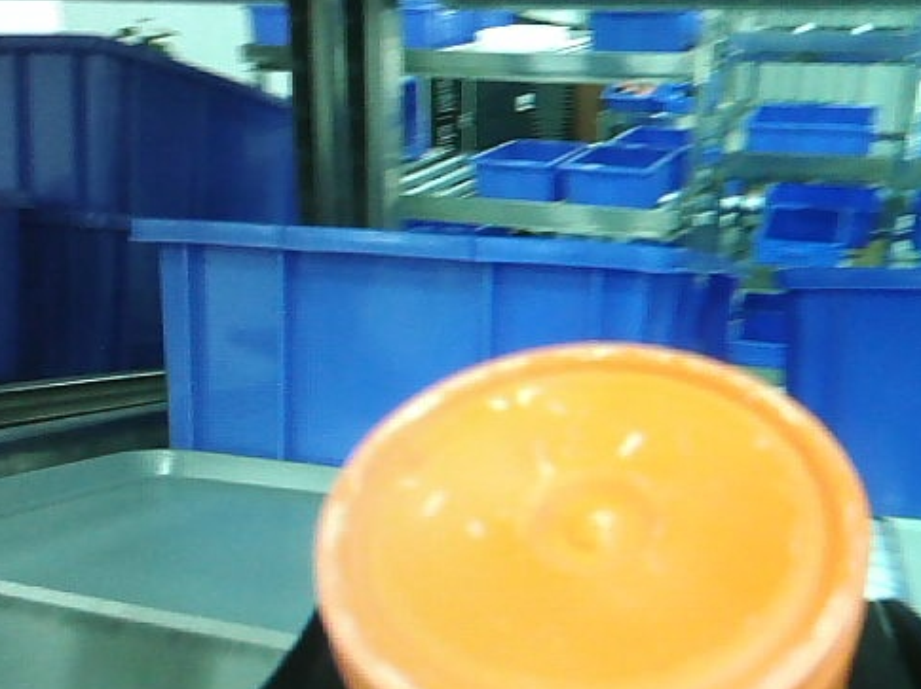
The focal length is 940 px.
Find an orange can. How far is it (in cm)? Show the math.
Location: (593, 557)
Endpoints: (323, 619), (864, 619)
Apparent span = 864 - 323 = 541 px
Physical span ≈ 4.4 cm
Distance from the camera = focal length · physical span / apparent span = 940 · 4.4 / 541 = 7.6 cm
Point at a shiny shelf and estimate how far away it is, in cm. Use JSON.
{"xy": [122, 557], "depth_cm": 44.7}
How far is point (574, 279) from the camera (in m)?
0.514
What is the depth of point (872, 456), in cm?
61.7
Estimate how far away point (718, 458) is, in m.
0.086
